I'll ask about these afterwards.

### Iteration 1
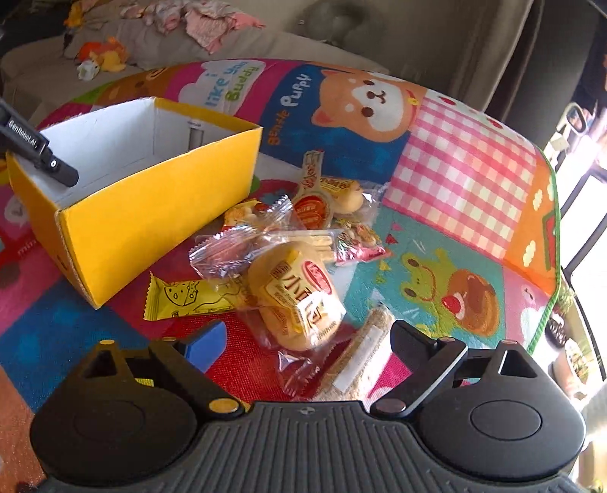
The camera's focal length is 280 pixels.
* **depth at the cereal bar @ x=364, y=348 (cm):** 18

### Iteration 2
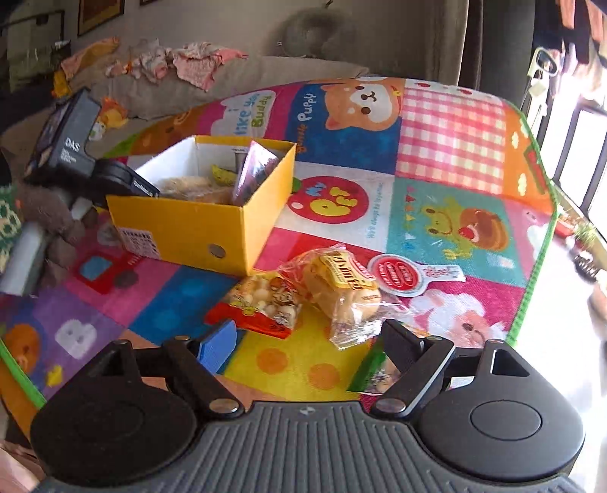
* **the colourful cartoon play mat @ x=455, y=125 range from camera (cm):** 41
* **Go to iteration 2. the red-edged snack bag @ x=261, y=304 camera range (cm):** 22
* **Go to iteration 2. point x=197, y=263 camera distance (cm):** 27
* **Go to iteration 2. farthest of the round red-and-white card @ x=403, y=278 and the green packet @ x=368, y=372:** round red-and-white card
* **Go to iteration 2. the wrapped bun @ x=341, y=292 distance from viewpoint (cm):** 21
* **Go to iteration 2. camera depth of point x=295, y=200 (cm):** 40
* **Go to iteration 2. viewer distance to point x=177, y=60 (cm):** 100
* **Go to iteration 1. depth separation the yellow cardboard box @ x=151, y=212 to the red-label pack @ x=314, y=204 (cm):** 10
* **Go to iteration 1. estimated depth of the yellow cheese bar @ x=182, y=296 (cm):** 17
